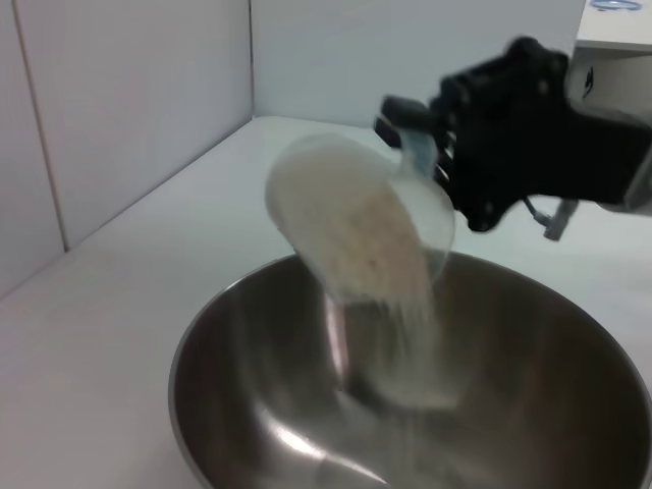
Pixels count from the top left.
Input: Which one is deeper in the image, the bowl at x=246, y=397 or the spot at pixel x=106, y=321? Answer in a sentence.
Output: The farther one is the spot at pixel x=106, y=321.
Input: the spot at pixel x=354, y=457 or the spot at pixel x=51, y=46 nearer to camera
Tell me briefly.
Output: Closer: the spot at pixel x=354, y=457
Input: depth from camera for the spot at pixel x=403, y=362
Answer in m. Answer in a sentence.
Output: I'd estimate 0.404 metres.
